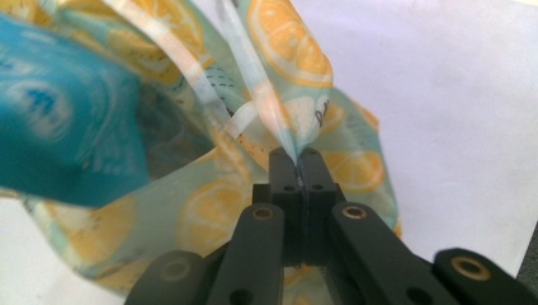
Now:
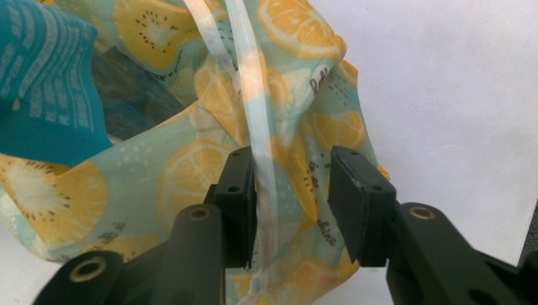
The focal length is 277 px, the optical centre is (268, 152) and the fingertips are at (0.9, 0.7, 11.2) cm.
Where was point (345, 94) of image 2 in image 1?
[363, 135]
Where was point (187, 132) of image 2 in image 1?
[210, 172]
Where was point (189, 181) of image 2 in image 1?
[209, 213]
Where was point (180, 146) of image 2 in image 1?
[204, 183]
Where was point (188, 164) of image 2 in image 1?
[212, 199]
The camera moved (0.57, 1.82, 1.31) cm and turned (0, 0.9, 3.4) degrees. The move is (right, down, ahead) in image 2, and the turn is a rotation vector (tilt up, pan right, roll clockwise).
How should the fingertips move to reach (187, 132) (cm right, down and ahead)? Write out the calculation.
In image 1: (210, 172)
Lens distortion: small
Without the rotation = (210, 172) rotated by (0, -0.9, -3.4) degrees = (207, 176)
Disparity in y = 176 - 132 = 44 px
Pixels from centre = 176 - 152 = 24 px
Depth = (focal length * move down - pixels from centre * move ahead) / disparity = (277 * 1.82 - 24 * 1.31) / 44 = (504.14 - 31.44) / 44 = 472.7 / 44 = 10.7 cm
Right of the camera = (x - centre x) * depth / focal length = (187 - 268) * 10.7 / 277 = -3.1 cm
Down from the camera = (y - centre y) * depth / focal length = (132 - 152) * 10.7 / 277 = -0.8 cm
Offset = (right, down, depth) - fingertips = (-3.1, -0.8, 10.7) - (0.9, 0.7, 11.2) = (-4.0, -1.5, -0.5) cm
Between the fingers? maybe
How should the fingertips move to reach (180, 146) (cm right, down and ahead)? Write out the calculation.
In image 1: (204, 183)
Lens distortion: small
Without the rotation = (204, 183) rotated by (0, -0.9, -3.4) degrees = (201, 187)
Disparity in y = 187 - 146 = 41 px
Pixels from centre = 187 - 152 = 35 px
Depth = (focal length * move down - pixels from centre * move ahead) / disparity = (277 * 1.82 - 35 * 1.31) / 41 = (504.14 - 45.85) / 41 = 458.29 / 41 = 11.2 cm
Right of the camera = (x - centre x) * depth / focal length = (180 - 268) * 11.2 / 277 = -3.6 cm
Down from the camera = (y - centre y) * depth / focal length = (146 - 152) * 11.2 / 277 = -0.2 cm
Offset = (right, down, depth) - fingertips = (-3.6, -0.2, 11.2) - (0.9, 0.7, 11.2) = (-4.5, -0.9, 0.0) cm
Between the fingers? maybe
